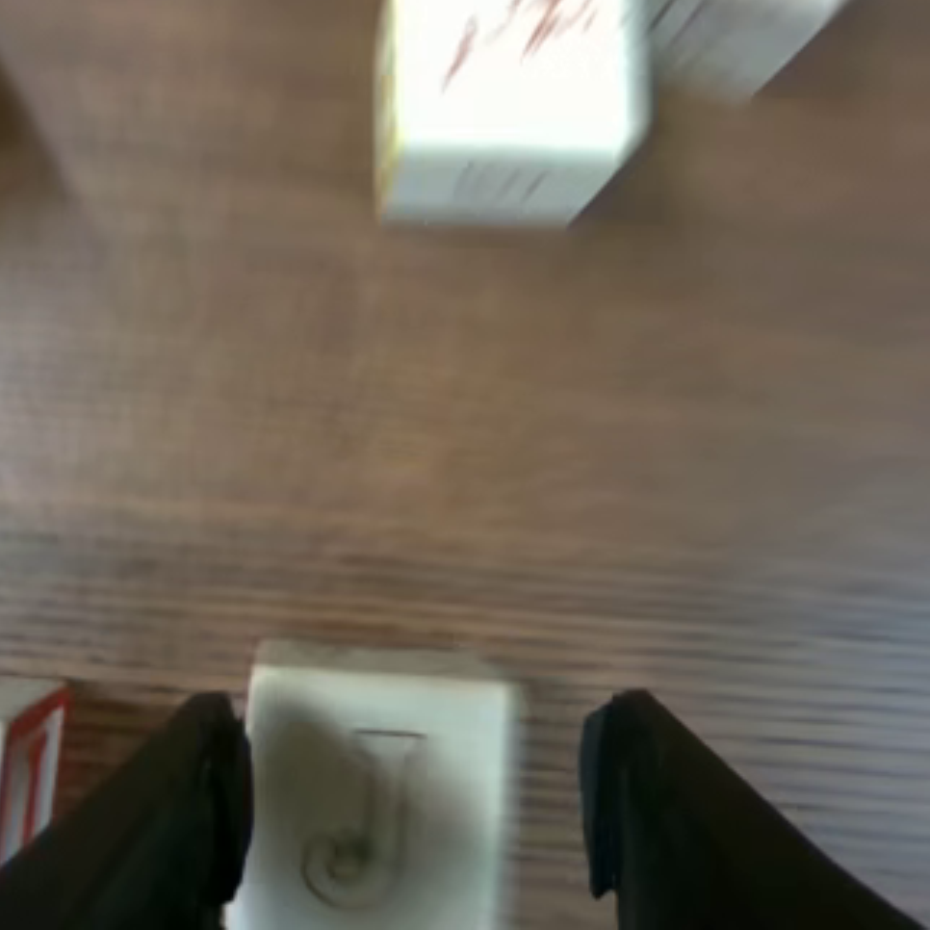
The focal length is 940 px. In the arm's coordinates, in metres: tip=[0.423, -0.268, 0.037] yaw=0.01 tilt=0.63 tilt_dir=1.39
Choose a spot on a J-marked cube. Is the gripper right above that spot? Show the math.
J-marked cube: pixel (374, 792)
Going straight down, the gripper lands at: (408, 726)
Error right in the picture ≈ -0.004 m
Error up in the picture ≈ -0.007 m
Picture right, in the arm's axes = (cos(yaw), sin(yaw)) = (cos(0.01), sin(0.01)) = (1.000, 0.010)
Picture up, in the arm's axes = (-sin(yaw), cos(yaw)) = (-0.010, 1.000)
Move = error right × picture right + error up × picture up = -0.004 × (1.000, 0.010) + (-0.007) × (-0.010, 1.000) = (-0.004, -0.007) m
New position = tip + move = (0.423, -0.268) + (-0.004, -0.007) = (0.419, -0.275) m
Length of the move = √((-0.004)² + (-0.007)²) = 0.008 m
Lined up (within 0.02 m)? 0.008 < 0.02, so yes
